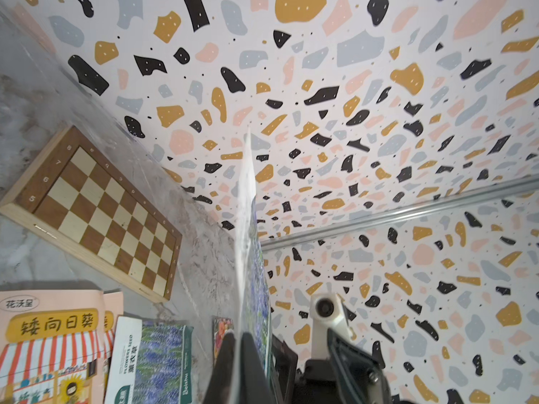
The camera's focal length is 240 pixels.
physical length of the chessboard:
9.4 in
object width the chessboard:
4.8 in
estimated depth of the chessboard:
10.8 in
